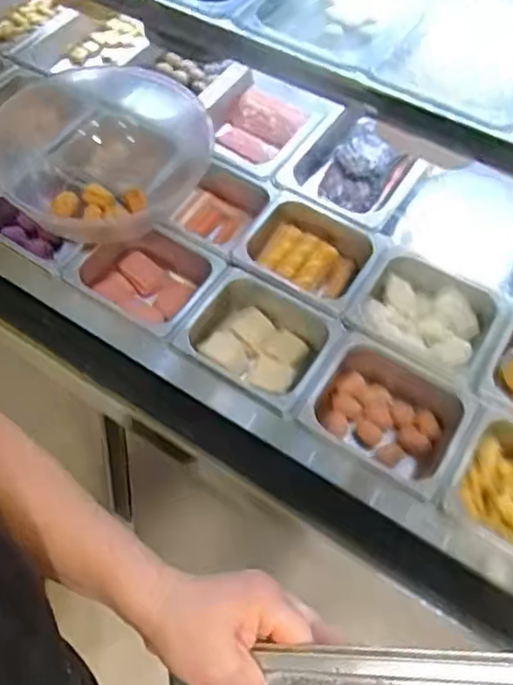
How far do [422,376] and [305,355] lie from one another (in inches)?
5.83

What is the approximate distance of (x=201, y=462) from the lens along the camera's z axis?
763mm

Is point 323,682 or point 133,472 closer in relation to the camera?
point 323,682

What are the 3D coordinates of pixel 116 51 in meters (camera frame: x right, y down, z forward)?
(-0.284, -0.582, 1.239)

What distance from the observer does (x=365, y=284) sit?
2.917 feet

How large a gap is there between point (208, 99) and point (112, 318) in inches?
19.29

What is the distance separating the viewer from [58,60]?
1.144m

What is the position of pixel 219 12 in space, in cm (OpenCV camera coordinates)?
(-5.1, -42.0, 80.7)

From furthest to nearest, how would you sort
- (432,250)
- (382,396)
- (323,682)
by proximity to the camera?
(432,250) > (382,396) > (323,682)

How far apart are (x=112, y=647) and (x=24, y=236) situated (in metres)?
0.915

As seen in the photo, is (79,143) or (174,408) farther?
(79,143)

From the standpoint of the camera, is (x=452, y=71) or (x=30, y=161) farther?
(x=452, y=71)

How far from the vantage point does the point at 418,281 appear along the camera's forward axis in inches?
36.03

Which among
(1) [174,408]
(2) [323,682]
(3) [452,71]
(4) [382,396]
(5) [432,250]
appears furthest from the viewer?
(5) [432,250]

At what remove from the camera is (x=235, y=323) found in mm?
886

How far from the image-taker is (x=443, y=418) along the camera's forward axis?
84.8 cm

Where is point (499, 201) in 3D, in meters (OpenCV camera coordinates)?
(0.418, -0.252, 1.207)

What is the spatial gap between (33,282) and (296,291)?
348mm

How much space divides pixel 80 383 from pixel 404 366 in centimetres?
41.1

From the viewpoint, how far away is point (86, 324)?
78.7 cm

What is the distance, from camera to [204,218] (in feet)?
3.357

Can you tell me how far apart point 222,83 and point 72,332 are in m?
0.550

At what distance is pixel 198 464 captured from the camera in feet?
2.512
